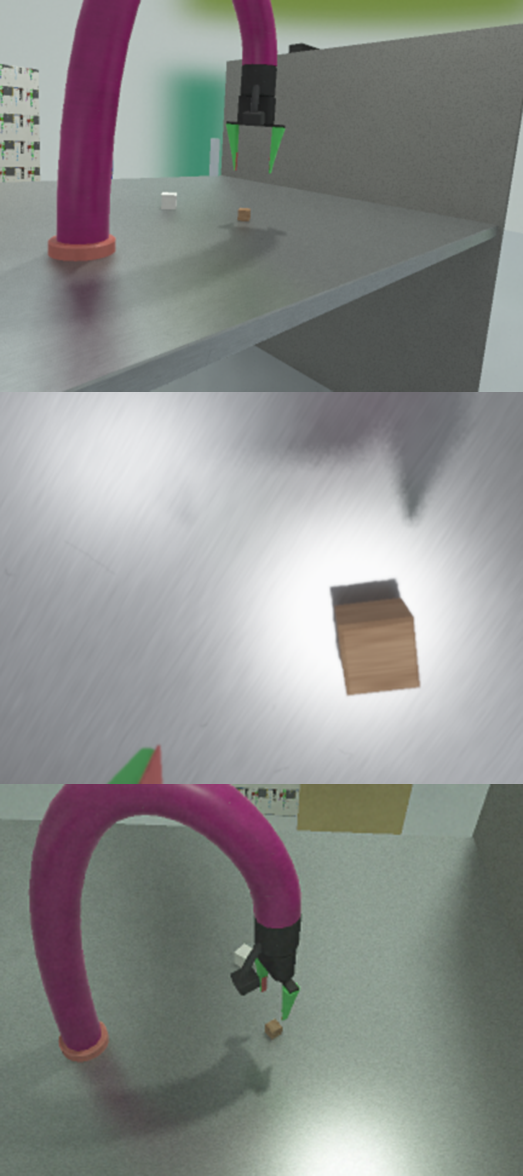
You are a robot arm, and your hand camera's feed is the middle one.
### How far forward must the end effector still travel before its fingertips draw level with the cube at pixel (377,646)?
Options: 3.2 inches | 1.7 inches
3.2 inches

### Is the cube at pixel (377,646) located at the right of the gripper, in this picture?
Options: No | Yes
Yes

